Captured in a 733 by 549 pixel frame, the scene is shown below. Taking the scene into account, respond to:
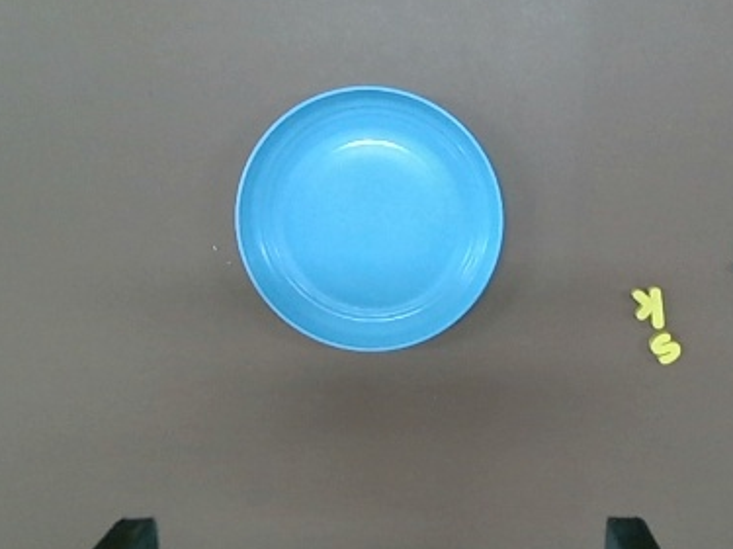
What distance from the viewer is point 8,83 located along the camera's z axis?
59.2 centimetres

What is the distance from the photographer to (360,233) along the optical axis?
58.5 centimetres

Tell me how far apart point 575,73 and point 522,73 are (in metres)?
0.04

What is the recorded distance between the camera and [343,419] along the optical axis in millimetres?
623

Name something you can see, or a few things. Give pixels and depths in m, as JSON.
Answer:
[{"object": "blue plate", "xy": [368, 219], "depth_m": 0.582}]

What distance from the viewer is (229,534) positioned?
653 mm

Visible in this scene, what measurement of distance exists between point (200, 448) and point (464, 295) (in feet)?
0.83

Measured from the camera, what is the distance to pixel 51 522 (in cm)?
66.4

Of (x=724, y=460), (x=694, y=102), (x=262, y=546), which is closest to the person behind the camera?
(x=694, y=102)

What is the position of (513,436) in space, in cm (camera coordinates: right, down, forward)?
(12.0, 13.2, 61.4)

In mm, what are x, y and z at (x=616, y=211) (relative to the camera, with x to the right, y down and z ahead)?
(193, -48, 570)

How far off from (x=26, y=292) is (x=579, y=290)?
43.8 centimetres

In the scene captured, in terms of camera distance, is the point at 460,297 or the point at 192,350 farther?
the point at 192,350

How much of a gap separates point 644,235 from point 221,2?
0.36m

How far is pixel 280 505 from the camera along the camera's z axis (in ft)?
2.11

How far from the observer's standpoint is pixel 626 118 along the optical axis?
0.56 metres

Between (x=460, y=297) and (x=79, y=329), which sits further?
(x=79, y=329)

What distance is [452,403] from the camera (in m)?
0.61
